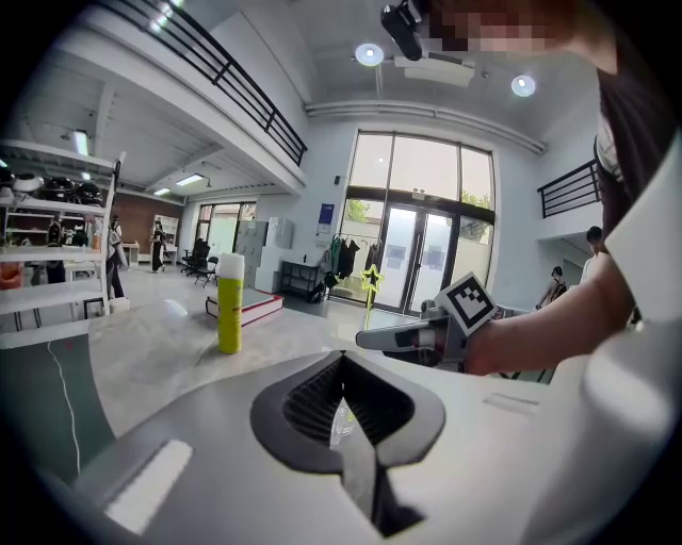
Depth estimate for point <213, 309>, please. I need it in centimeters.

46.0 cm

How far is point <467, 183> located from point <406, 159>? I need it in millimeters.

1605 mm

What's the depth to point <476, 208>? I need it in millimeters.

2941 mm

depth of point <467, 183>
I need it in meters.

3.011 m

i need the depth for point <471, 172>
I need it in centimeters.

296.1 cm

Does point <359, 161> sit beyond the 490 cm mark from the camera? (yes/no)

no

